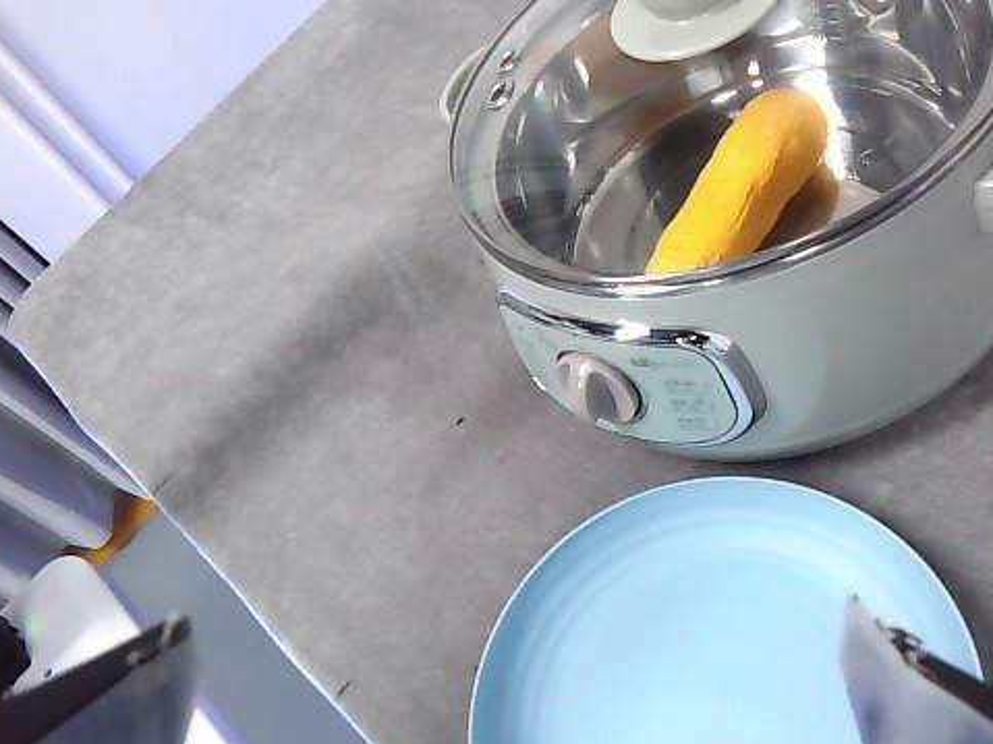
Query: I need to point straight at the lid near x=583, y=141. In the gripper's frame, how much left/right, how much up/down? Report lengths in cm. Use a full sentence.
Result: To center the lid near x=583, y=141 on the tool axis, the gripper moves 2.9 cm right and 5.2 cm up.
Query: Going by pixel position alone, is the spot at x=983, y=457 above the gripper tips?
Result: Yes.
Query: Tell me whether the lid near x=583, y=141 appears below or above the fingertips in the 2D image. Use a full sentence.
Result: In the 2D image, the lid near x=583, y=141 is above the fingertips.
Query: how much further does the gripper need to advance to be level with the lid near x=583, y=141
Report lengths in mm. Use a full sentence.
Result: In the pointing direction, the distance still to close between the jaws and the lid near x=583, y=141 is 397 mm.
